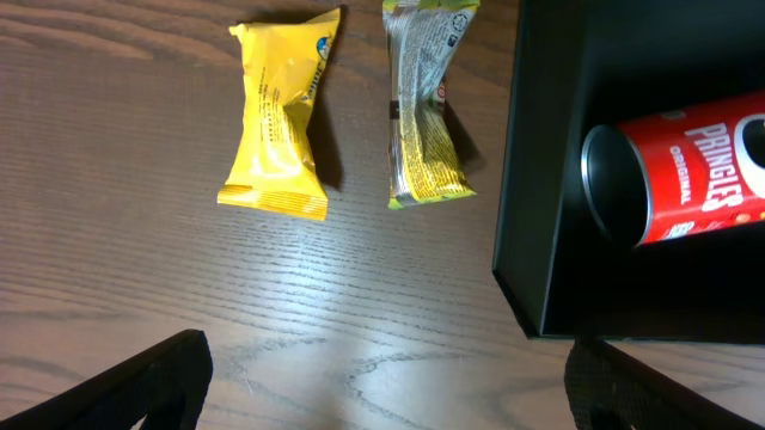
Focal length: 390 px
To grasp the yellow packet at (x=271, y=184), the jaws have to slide left.
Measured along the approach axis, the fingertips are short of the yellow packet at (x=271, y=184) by 136 mm.
